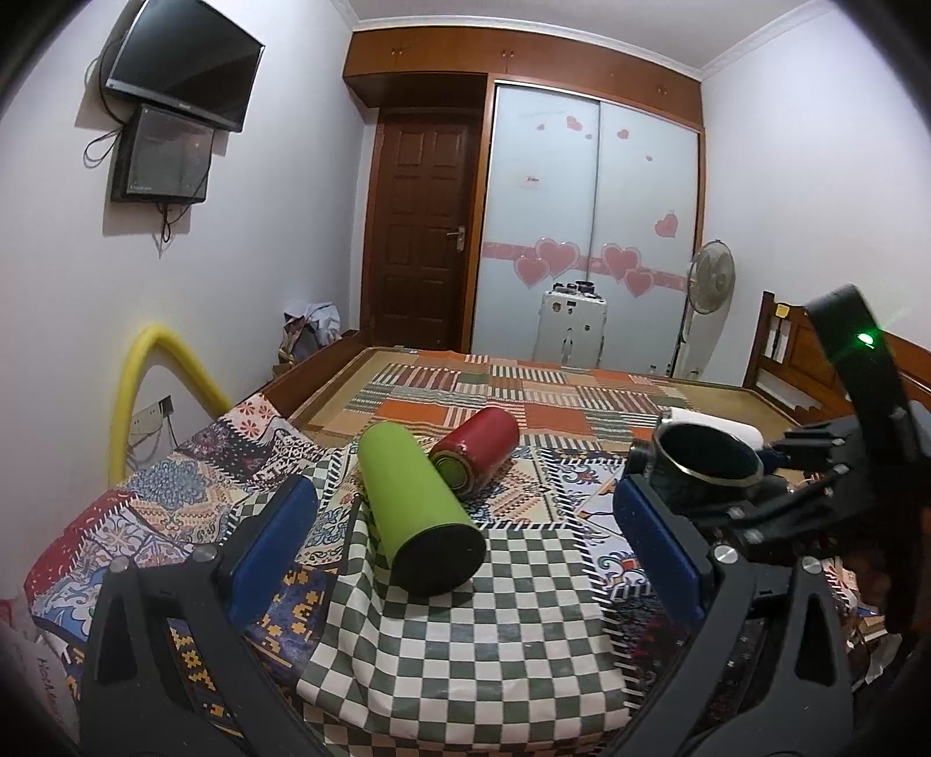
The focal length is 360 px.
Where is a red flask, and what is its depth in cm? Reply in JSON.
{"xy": [477, 441], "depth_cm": 33.3}
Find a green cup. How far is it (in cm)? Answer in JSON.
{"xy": [415, 512], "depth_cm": 21.4}
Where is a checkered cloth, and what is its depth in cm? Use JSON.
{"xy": [477, 628], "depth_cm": 18.8}
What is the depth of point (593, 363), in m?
1.904
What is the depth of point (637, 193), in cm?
193.0
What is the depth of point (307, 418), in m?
0.827
